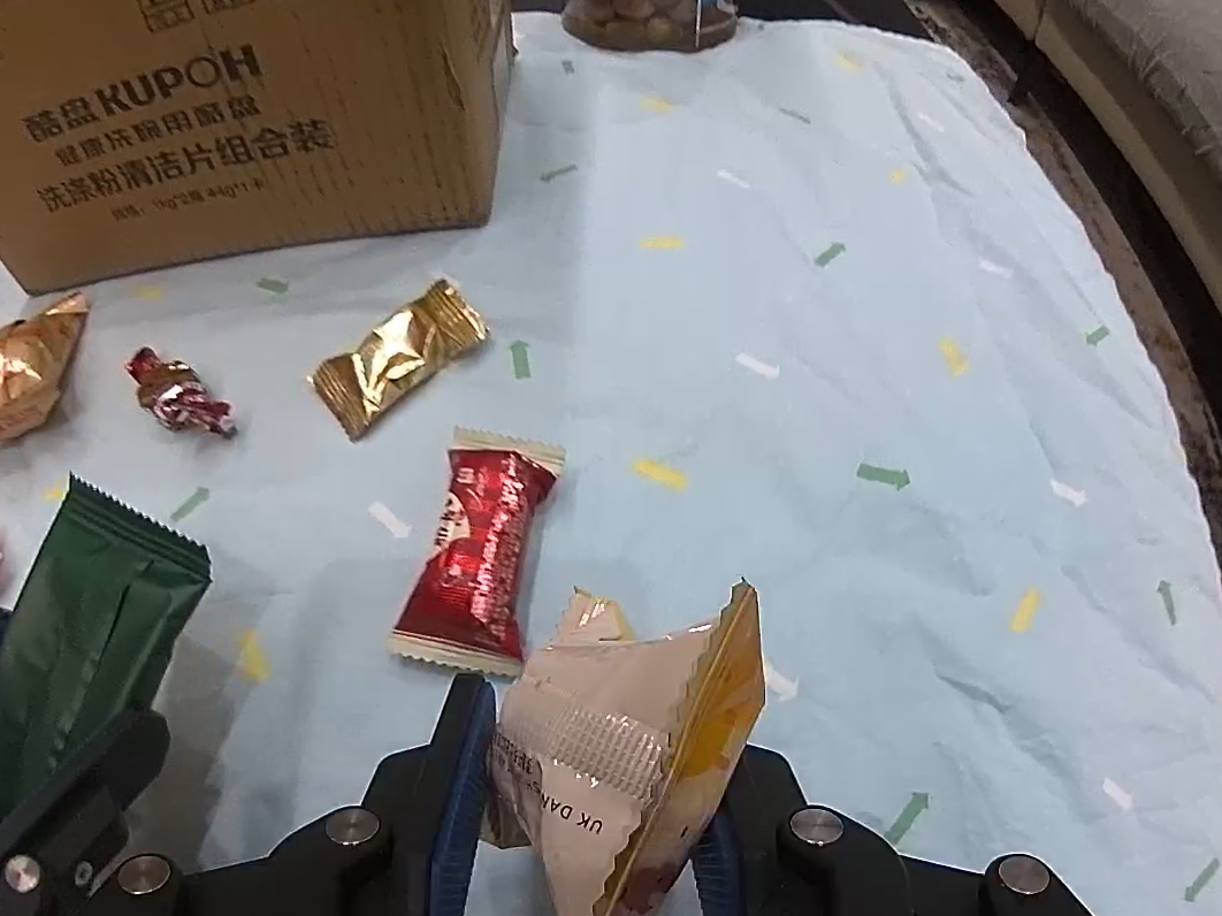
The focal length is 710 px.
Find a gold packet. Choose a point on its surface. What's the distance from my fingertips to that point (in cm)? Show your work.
Where the fingertips would meet: pixel (587, 696), depth: about 12.9 cm
Gold packet: pixel (433, 329), depth: about 20.9 cm
Ahead = object depth - fingertip depth = 20.9 - 12.9 = 8.0 cm
Right of the fingertips: about -4.6 cm
Down from the fingertips: about -8.9 cm
Total distance = sqrt(ahead^2 + right^2 + down^2) = sqrt(8.0^2 + (-4.6)^2 + (-8.9)^2) = 12.8 cm
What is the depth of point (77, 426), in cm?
21.9
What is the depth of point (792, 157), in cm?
26.3
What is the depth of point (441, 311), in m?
0.213
